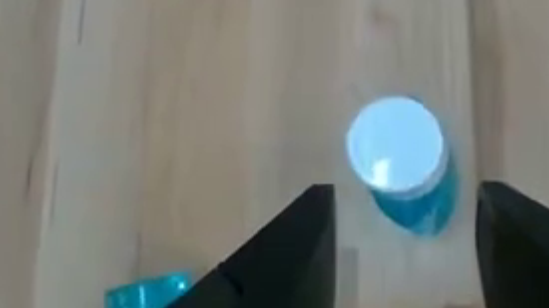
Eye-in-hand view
**Which sits further from the lens, the spot at [140, 103] or the spot at [192, 295]?**
the spot at [140, 103]

**Which sits further from the lens, the spot at [546, 147] or the spot at [186, 77]?**
the spot at [186, 77]

**Is the spot at [32, 201] less than 200 mm away from where the picture was taken? Yes or no?**
no

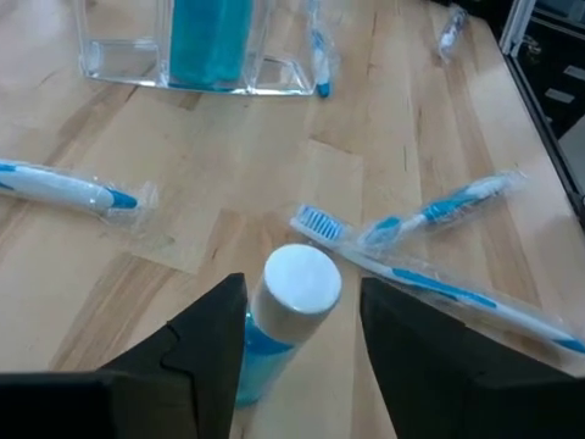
**Which sits further from the lens, the spot at [218, 51] or the spot at [514, 179]?**
the spot at [514, 179]

**Which sits further from the lens, the spot at [29, 64] or the spot at [6, 340]?**
the spot at [29, 64]

**Is the spot at [200, 267] less than 100 mm away from where the picture was taken? Yes or no?**
no

